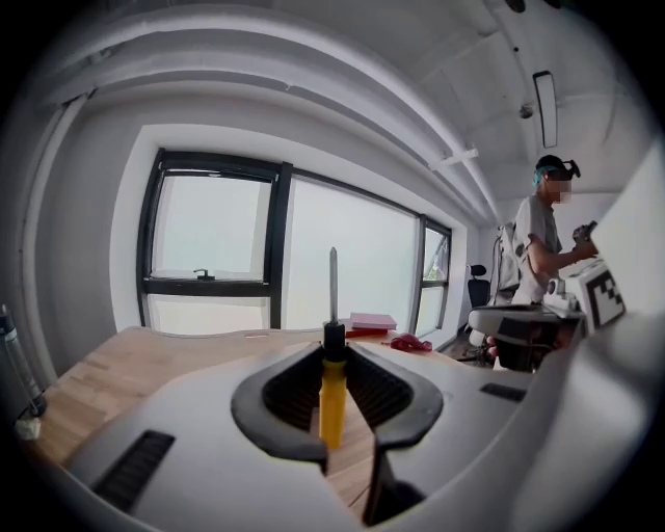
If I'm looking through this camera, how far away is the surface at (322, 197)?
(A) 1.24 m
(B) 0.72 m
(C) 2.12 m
(A)
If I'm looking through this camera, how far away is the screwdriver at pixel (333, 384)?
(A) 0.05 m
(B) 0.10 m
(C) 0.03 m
(B)
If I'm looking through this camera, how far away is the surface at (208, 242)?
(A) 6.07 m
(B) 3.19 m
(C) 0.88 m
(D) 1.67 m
(C)
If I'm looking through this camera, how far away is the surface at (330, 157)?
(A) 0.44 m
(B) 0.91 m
(B)
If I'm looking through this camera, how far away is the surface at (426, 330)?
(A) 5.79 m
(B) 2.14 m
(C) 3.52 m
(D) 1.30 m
(B)
